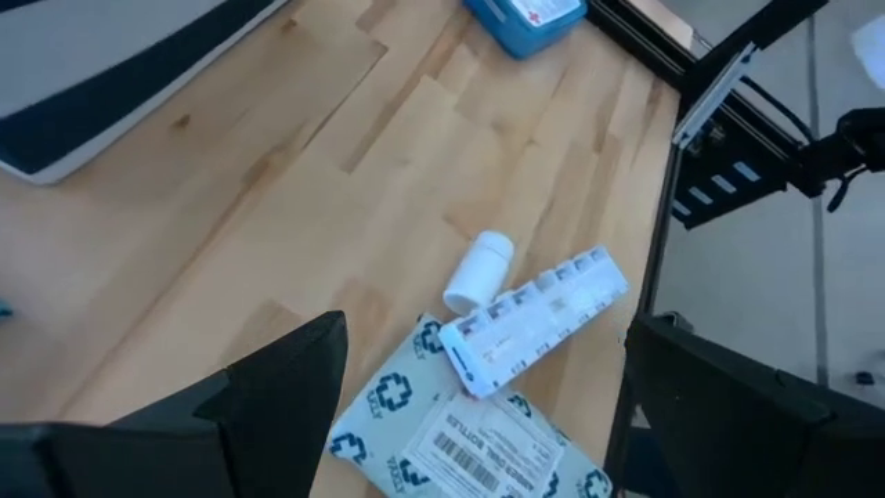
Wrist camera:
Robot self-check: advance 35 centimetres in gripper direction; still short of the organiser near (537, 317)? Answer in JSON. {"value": false}
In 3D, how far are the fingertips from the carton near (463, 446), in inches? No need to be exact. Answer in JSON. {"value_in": 9}
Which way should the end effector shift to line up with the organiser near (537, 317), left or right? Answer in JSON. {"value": "right"}
